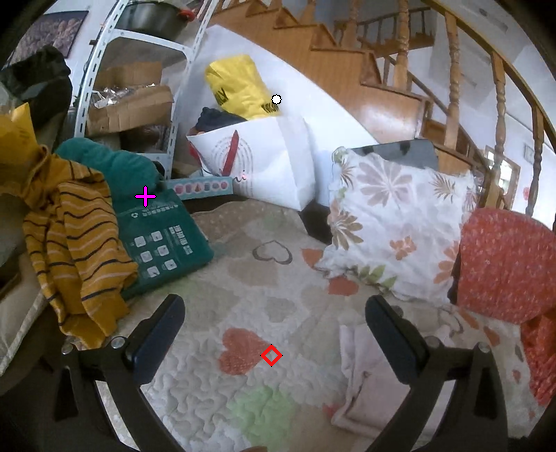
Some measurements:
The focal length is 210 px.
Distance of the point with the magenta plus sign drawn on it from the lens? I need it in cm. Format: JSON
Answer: {"answer_cm": 44.5}
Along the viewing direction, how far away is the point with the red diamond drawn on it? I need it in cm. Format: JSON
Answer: {"answer_cm": 29.7}
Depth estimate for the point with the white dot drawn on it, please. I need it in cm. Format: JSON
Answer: {"answer_cm": 83.3}
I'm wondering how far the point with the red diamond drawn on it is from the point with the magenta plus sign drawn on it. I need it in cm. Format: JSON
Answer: {"answer_cm": 44.2}
